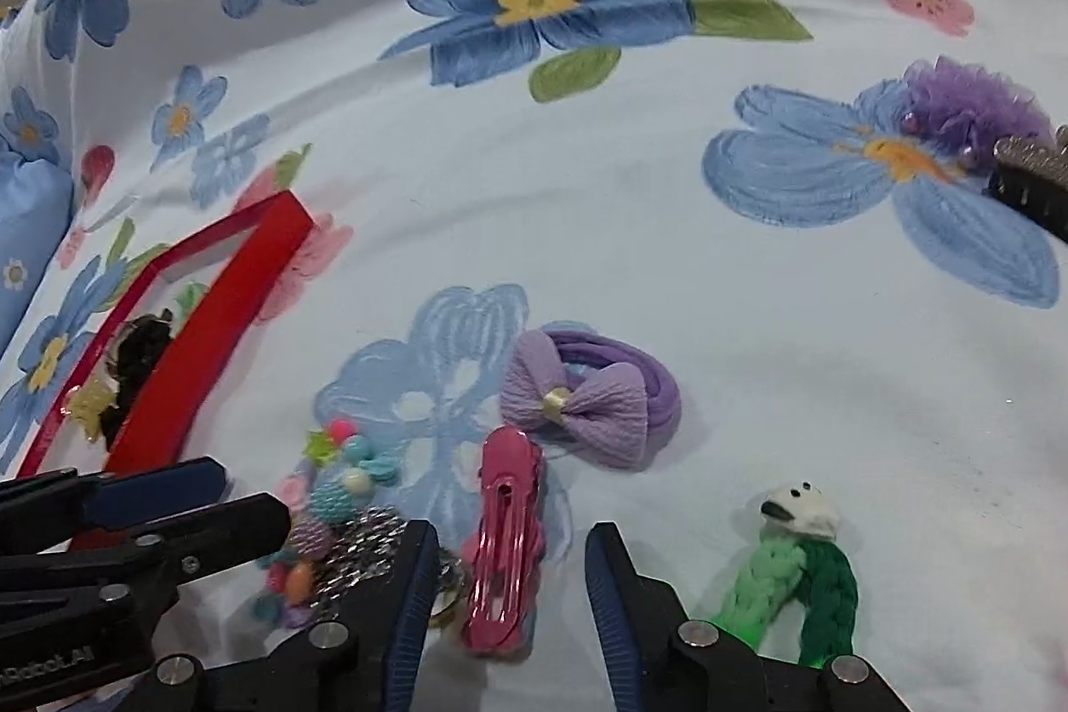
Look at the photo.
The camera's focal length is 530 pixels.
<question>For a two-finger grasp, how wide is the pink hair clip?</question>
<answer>0.018 meters</answer>
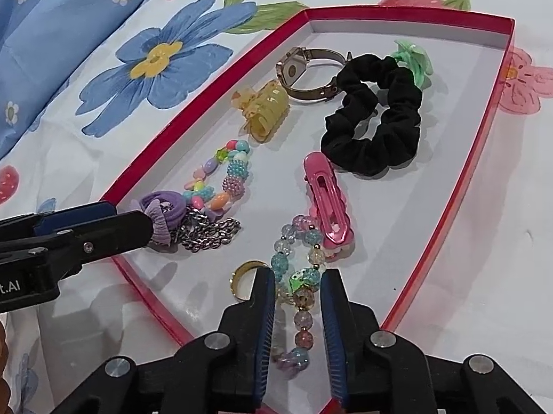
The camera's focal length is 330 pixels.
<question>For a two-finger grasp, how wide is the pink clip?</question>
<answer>0.020 meters</answer>
